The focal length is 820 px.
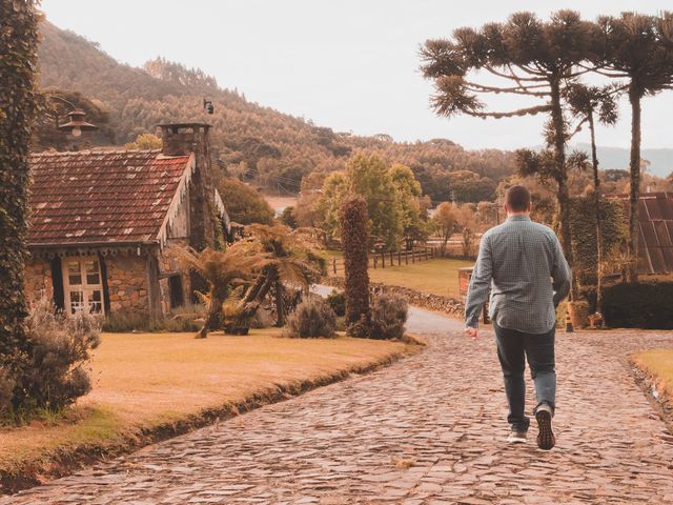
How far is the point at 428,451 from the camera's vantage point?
701cm

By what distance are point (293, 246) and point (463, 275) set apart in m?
19.8

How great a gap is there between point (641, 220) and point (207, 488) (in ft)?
115

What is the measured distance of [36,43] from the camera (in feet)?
29.8

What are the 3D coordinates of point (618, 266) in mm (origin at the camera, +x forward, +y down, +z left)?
(31953, 556, -11058)

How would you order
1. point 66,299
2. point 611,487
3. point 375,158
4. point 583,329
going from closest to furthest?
point 611,487 < point 66,299 < point 583,329 < point 375,158

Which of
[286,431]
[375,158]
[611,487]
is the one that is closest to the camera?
[611,487]

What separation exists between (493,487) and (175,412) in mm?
5047

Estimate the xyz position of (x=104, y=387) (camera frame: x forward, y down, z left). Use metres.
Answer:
(11.12, 1.84, 3.16)

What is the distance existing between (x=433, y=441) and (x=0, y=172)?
17.1 feet

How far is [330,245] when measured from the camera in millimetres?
72938

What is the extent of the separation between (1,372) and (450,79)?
26.3 meters

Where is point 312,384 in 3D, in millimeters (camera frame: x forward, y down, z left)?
(13305, 2152, 386)

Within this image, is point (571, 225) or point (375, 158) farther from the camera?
point (375, 158)

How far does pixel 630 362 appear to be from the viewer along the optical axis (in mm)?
16906

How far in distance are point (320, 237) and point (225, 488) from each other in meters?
62.9

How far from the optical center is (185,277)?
2730 cm

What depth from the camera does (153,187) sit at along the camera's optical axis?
26.4m

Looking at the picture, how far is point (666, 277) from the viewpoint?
105ft

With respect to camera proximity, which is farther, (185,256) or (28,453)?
(185,256)

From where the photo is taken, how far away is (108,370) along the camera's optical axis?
520 inches

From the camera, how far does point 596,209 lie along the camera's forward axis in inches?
1314

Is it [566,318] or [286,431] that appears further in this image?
[566,318]
